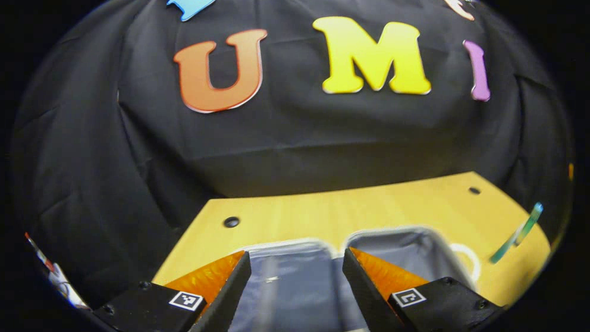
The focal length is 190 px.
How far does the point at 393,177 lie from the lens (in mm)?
540

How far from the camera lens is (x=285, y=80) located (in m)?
0.451

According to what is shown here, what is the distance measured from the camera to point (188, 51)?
418mm

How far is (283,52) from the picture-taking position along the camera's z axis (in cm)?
42.2

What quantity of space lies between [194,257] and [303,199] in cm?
35.3

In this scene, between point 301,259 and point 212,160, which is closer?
point 301,259

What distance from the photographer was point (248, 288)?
22.9 cm

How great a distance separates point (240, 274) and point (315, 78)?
1.611 ft

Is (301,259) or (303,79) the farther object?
(303,79)

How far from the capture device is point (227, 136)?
1.685 feet

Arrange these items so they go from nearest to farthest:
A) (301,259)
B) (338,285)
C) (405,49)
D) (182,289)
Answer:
(182,289) < (338,285) < (301,259) < (405,49)

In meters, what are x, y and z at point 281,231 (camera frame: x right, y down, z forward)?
(-0.032, 0.174, 0.419)

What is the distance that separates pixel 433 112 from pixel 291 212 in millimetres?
550

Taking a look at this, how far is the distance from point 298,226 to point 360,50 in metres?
0.551

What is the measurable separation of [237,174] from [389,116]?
48.8 centimetres

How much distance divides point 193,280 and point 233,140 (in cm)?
47.8

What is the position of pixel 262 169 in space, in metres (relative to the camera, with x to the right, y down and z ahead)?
(-0.095, 0.011, 0.546)

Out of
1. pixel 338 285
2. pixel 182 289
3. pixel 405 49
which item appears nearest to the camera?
pixel 182 289

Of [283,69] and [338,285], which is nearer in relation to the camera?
[338,285]

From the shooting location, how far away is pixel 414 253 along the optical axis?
26.0 centimetres

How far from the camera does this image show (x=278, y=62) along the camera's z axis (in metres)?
0.433

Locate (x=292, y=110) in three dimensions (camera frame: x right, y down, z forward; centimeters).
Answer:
(-0.8, -16.7, 47.9)

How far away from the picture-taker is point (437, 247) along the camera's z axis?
237mm
